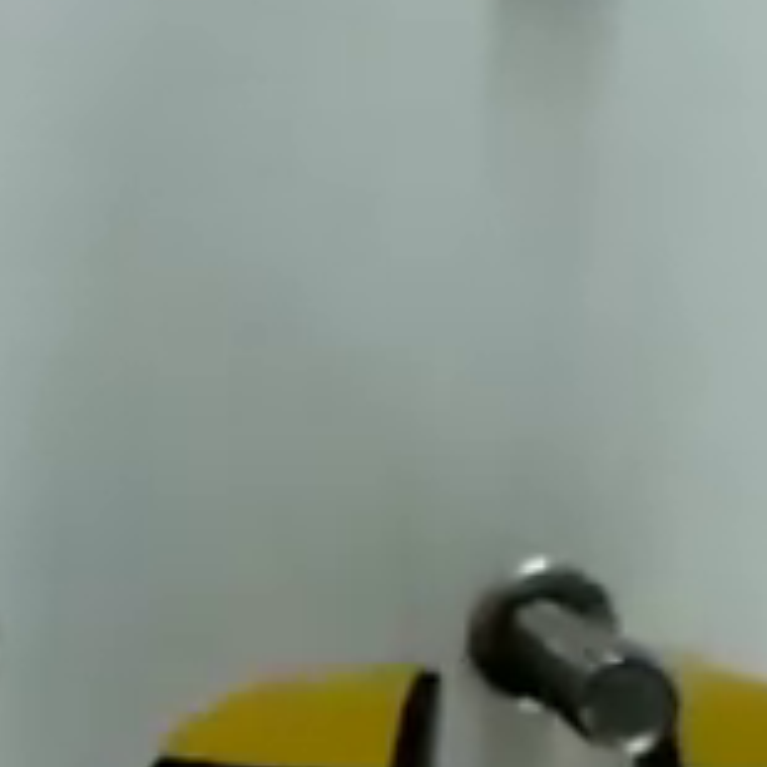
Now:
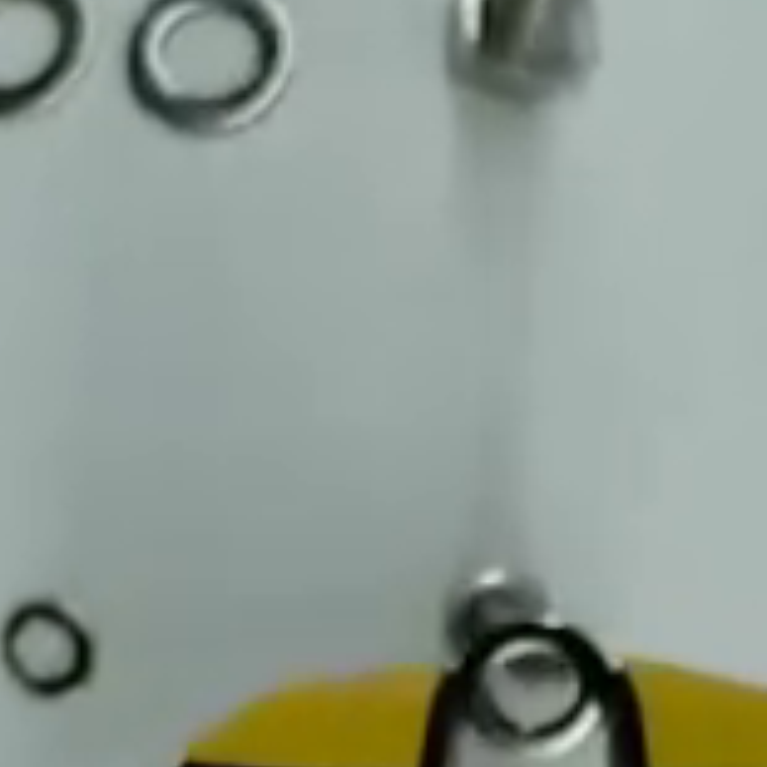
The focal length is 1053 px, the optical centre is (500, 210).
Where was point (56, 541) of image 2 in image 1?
out of view
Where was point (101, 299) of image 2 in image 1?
[23, 178]
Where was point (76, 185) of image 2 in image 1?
[6, 38]
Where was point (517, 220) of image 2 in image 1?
[569, 83]
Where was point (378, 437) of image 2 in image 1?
[379, 365]
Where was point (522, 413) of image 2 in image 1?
[574, 335]
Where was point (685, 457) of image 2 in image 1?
out of view
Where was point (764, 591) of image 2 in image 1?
out of view
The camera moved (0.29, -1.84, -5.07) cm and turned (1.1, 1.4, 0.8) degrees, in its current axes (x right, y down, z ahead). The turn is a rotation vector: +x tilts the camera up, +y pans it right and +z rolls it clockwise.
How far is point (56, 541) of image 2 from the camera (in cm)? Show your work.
Match in image 1: out of view, so can't triangulate
Estimated depth ≈ 18.0 cm
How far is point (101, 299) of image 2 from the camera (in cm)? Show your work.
Match in image 1: (23, 178)
Lens distortion: too large to triangulate
Estimated depth ≈ 19.5 cm
